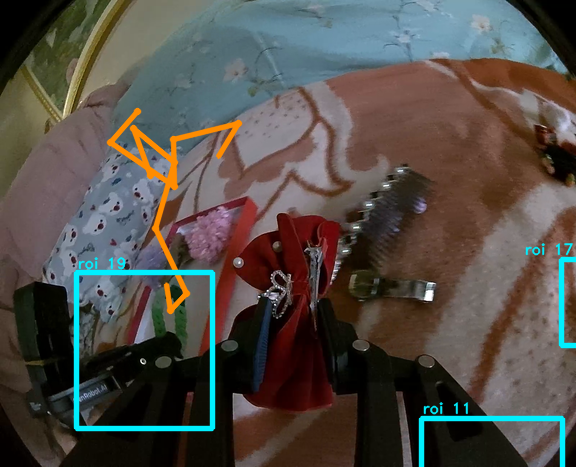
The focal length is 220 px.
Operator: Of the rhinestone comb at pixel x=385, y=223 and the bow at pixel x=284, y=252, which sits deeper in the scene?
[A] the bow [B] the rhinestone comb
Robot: B
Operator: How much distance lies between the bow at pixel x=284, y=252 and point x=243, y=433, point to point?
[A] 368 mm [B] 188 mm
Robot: B
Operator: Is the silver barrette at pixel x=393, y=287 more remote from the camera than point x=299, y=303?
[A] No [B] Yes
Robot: B
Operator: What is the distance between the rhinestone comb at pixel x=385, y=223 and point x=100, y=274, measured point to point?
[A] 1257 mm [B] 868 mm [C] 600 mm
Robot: C
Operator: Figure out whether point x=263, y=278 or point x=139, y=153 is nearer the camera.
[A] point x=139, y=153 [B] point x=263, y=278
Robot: B
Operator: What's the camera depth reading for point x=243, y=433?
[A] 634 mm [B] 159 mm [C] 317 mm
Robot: B
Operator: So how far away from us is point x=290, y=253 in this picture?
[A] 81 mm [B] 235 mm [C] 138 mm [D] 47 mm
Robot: C
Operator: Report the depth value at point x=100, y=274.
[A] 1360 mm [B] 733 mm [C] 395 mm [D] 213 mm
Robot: C
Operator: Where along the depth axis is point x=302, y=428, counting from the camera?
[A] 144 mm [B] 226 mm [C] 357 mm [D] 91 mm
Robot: A
